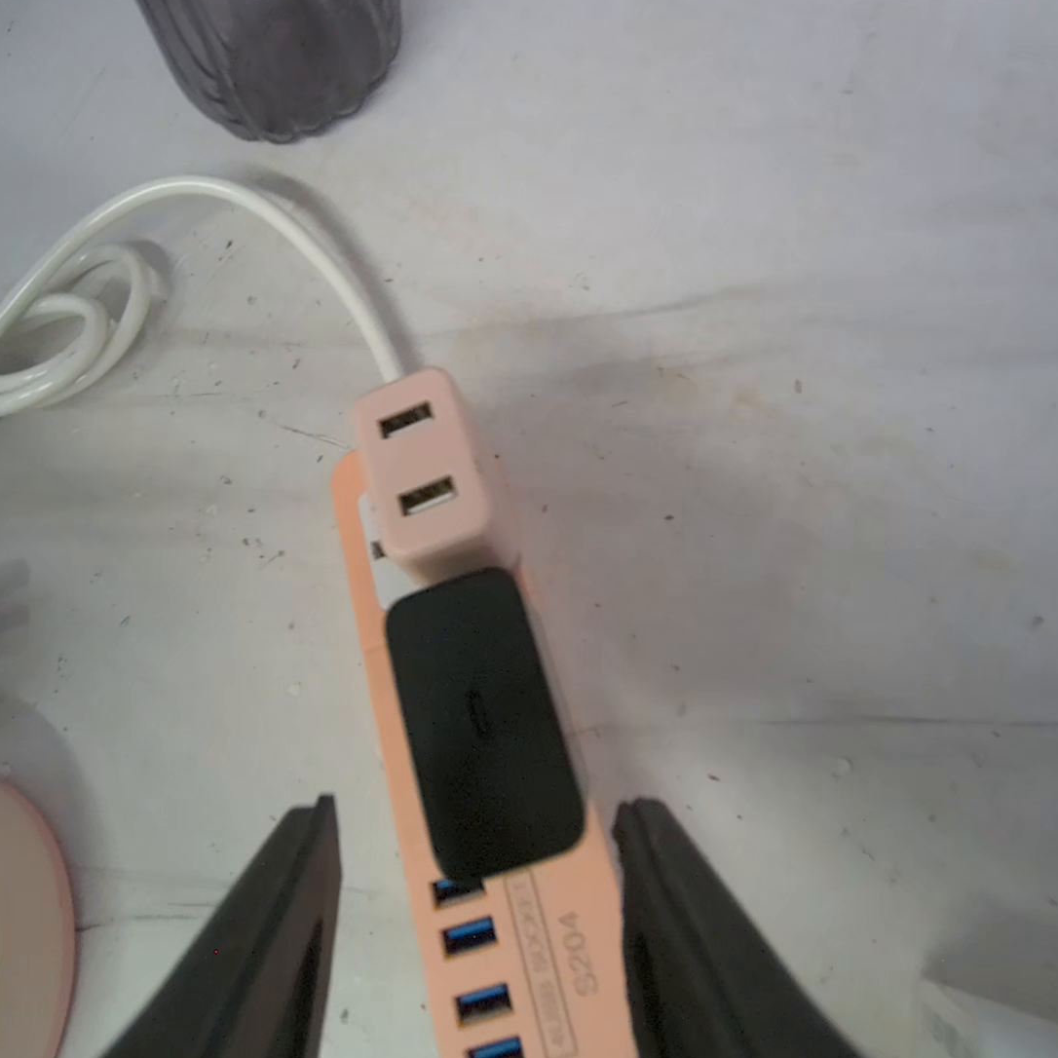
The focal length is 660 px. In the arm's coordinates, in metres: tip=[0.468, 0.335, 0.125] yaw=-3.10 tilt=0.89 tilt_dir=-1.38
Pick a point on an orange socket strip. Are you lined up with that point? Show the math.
Orange socket strip: pixel (553, 907)
Spot straight below the gripper: (495, 829)
Error right in the image ≈ 0.005 m
Error up in the image ≈ -0.018 m
Image right, in the arm's axes = (cos(yaw), sin(yaw)) = (cos(-3.10), sin(-3.10)) = (-0.999, -0.042)
Image up, in the arm's axes = (-sin(yaw), cos(yaw)) = (0.042, -0.999)
Move = error right × image right + error up × image up = 0.005 × (-0.999, -0.042) + (-0.018) × (0.042, -0.999) = (-0.006, 0.018) m
New position = tip + move = (0.468, 0.335) + (-0.006, 0.018) = (0.462, 0.353) m
Distance to move = √((-0.006)² + 0.018²) = 0.019 m
Lined up (within 0.02 m)? 0.019 < 0.02, so yes
